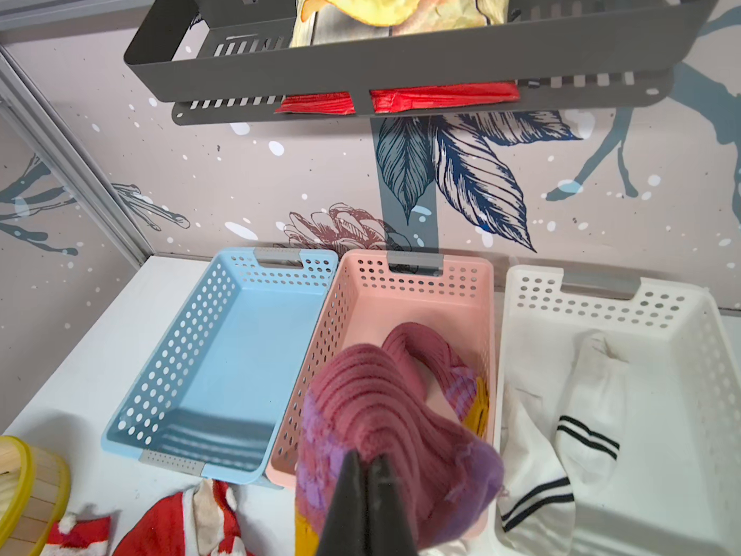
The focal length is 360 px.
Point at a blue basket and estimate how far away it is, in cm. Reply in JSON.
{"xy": [198, 415], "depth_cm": 48.8}
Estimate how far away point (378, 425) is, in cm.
9.3
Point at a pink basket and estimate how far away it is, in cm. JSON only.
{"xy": [379, 298], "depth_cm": 56.5}
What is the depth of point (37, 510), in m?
0.411
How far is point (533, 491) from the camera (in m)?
0.358
